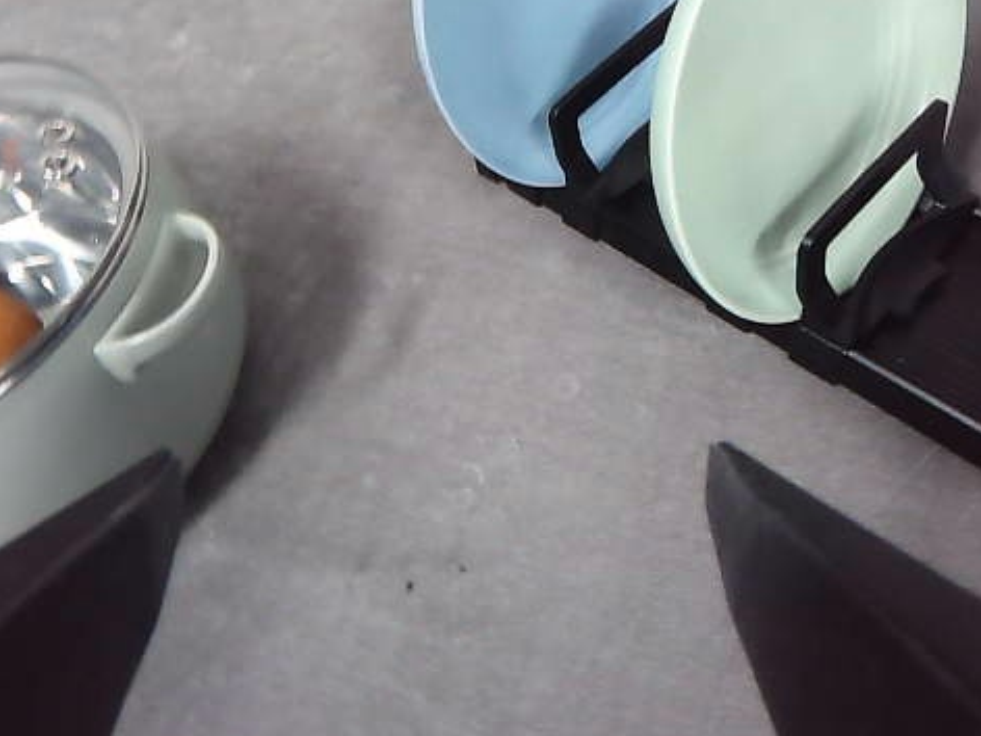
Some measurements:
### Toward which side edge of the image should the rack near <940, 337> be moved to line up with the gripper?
left

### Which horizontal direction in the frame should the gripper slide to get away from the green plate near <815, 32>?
left

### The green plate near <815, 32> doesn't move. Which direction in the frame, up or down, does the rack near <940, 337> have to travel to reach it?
up

